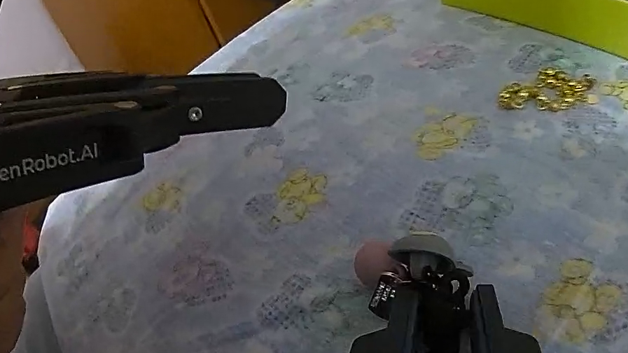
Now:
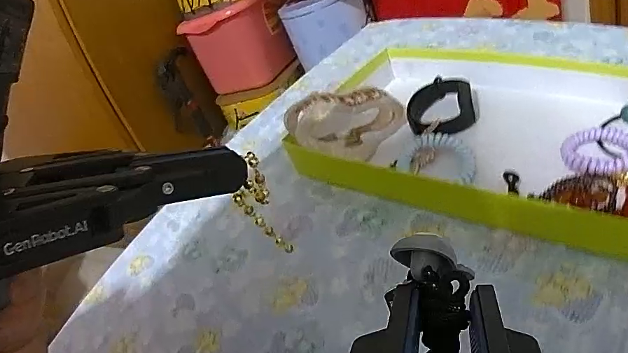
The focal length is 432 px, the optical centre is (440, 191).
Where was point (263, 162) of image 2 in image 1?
out of view
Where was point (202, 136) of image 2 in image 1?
[275, 4]
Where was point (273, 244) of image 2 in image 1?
[412, 71]
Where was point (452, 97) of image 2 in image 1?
out of view
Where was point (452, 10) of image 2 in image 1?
out of view
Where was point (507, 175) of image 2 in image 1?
out of view
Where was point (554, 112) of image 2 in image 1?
out of view
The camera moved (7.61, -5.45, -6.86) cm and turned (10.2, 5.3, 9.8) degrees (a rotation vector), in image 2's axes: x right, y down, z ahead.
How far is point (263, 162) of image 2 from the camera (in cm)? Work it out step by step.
Match in image 1: out of view, so can't triangulate
Depth ≈ 36.1 cm
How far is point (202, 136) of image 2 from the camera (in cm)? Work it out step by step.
Match in image 1: (275, 4)
Lens distortion: too large to triangulate
Depth ≈ 91.6 cm
